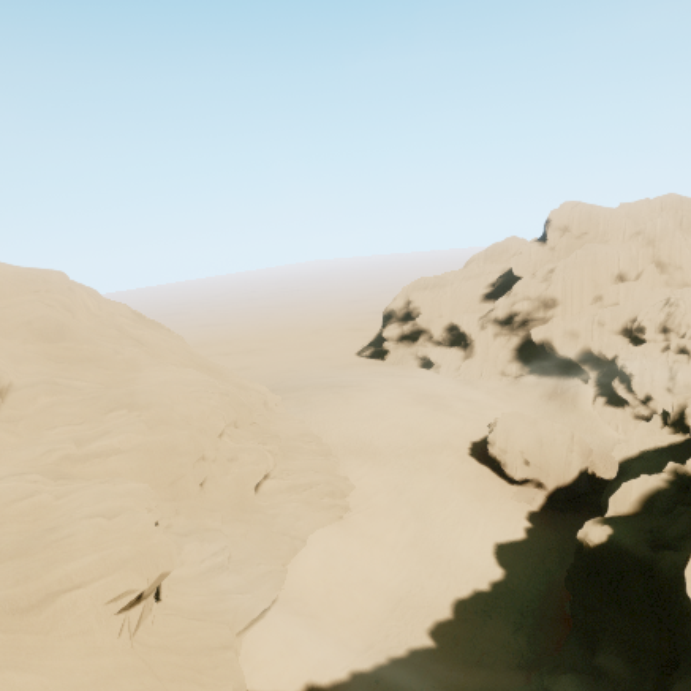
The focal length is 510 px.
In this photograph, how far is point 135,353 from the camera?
1295 inches

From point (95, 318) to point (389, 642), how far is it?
26.9 metres

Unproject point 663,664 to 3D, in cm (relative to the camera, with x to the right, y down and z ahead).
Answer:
(1104, 1112, 1568)

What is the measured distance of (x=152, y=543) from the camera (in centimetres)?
1684

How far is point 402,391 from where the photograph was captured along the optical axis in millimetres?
66003

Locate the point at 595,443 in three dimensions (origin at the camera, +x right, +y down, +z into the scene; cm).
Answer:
(2708, 1072, 5146)

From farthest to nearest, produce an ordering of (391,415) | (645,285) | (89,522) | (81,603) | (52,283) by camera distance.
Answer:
(645,285) → (391,415) → (52,283) → (89,522) → (81,603)

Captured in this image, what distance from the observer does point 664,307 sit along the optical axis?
61721mm

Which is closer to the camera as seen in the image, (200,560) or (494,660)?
(200,560)

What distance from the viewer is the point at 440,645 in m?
26.4

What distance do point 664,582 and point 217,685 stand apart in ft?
52.8

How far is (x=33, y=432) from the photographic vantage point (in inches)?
886

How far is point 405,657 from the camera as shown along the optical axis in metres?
25.5

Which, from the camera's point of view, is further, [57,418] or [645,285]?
[645,285]

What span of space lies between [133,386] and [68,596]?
16.3m

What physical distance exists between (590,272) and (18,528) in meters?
79.4

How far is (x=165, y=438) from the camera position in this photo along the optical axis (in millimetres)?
25017

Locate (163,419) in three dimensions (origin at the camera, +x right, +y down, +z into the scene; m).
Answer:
(-8.98, 3.89, 26.26)

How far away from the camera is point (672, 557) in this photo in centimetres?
1677

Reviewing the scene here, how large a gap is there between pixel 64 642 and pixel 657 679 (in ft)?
60.6

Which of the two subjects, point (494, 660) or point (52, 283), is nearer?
point (494, 660)

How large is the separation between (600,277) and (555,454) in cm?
4502

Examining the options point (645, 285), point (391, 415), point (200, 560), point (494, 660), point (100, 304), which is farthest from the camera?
point (645, 285)
